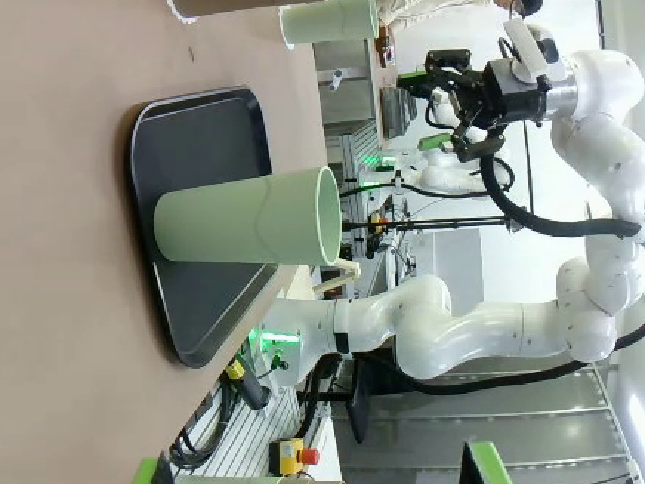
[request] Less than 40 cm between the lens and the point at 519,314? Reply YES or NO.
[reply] NO.
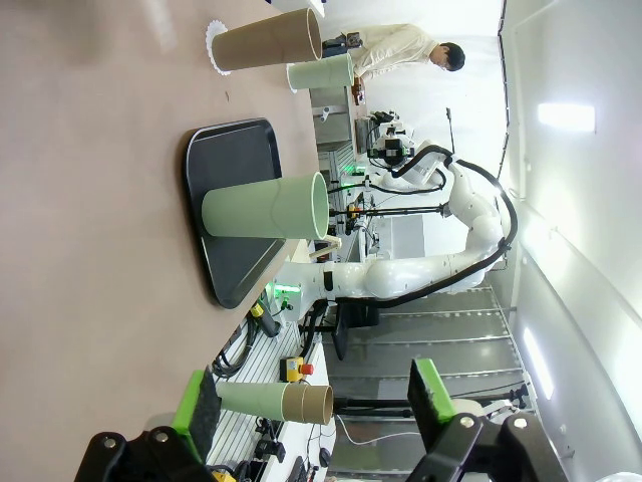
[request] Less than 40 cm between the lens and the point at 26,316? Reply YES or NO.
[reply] YES.
